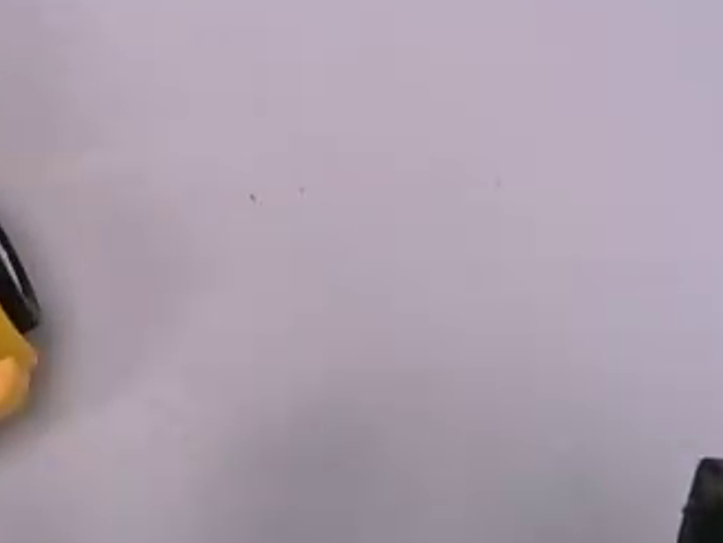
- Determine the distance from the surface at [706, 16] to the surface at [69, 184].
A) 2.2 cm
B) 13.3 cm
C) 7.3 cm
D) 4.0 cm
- B)
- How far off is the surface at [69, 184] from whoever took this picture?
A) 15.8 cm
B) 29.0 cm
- A)
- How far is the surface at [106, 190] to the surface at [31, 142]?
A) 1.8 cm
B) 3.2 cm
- A)
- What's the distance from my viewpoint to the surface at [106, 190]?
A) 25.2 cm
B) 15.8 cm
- B)
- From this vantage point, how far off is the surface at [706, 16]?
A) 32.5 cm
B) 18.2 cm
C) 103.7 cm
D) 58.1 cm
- B)
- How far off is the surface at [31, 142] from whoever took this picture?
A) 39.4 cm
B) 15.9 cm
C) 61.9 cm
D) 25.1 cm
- B)
